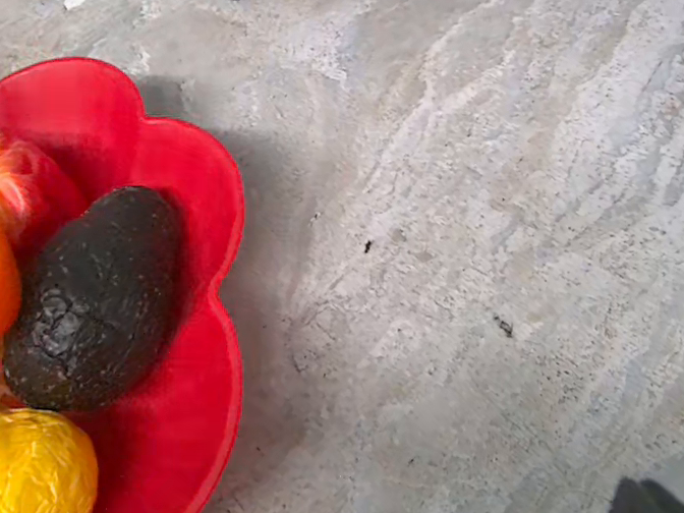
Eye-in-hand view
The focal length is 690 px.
Range to the fruit bowl at x=205, y=180 (centimeters)? Round it. Answer: The fruit bowl at x=205, y=180 sits about 27 cm away.
What distance separates point x=21, y=287 from the camera (centimeters)? Round it. Answer: Roughly 23 cm from the viewpoint.
Find the depth of point x=489, y=190. Report lengths in centimeters. Round it. Answer: 29 cm.
Estimate, in the real 3D scene, the distance from point x=658, y=235 to the fruit bowl at x=205, y=180. Report lengths in centimeters. Round it. Answer: It comes to 17 cm.
How much more depth does point x=445, y=161 have than point x=311, y=469 (centimeters)? Round it. Answer: Depth difference is 5 cm.
Looking at this photo, what's the depth of point x=641, y=252 (centimeters)? Round it. Answer: I'd say 27 cm.
Report the depth value at point x=616, y=307. Report lengths in centimeters. Round it. Answer: Roughly 27 cm.
